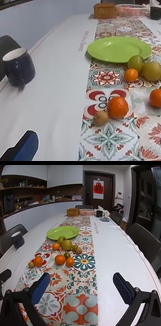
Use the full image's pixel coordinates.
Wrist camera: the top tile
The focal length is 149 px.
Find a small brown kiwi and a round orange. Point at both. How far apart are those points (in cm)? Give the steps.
Small brown kiwi: at (101, 117), depth ≈ 25.9 cm
Round orange: at (117, 107), depth ≈ 26.4 cm
Offset in the image plane ≈ 3.5 cm
Depth offset = 26.4 - 25.9 = 0.5 cm
Total distance = sqrt(offset in the image plane^2 + depth offset^2) = sqrt(3.5^2 + 0.5^2) = 3.5 cm
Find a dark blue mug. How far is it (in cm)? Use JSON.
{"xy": [19, 69], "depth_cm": 34.8}
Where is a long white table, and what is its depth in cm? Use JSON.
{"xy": [43, 109], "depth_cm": 31.4}
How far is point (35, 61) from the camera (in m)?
0.511
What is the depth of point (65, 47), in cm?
58.5
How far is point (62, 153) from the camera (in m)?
0.228
